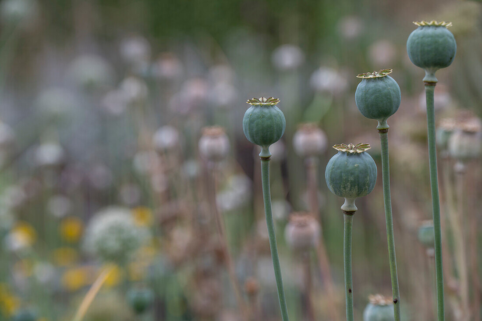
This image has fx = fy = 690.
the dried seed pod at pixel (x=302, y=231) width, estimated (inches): 1.7
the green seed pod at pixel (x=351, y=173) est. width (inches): 1.5
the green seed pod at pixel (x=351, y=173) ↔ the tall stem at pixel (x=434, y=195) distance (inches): 2.4
